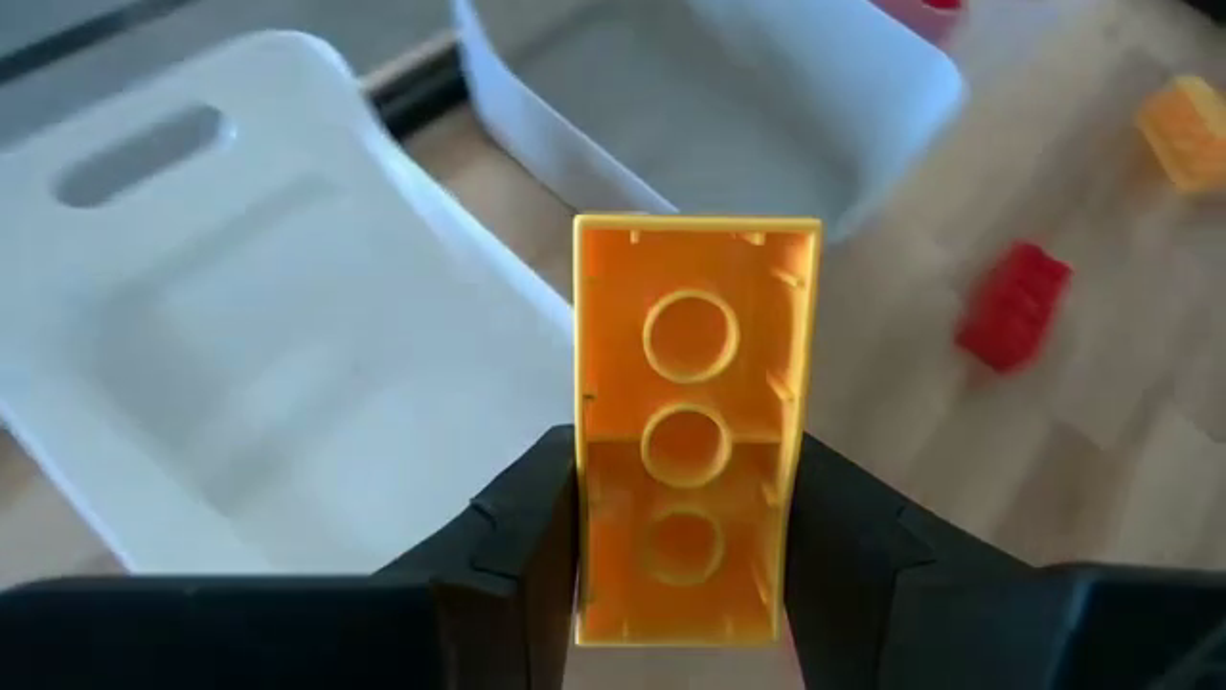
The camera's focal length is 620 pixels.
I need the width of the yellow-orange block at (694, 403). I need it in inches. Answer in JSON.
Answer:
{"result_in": 1.2}
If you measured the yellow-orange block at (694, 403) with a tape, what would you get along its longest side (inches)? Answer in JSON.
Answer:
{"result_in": 2.4}
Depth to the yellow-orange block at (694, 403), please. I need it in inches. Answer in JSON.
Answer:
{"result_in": 3.3}
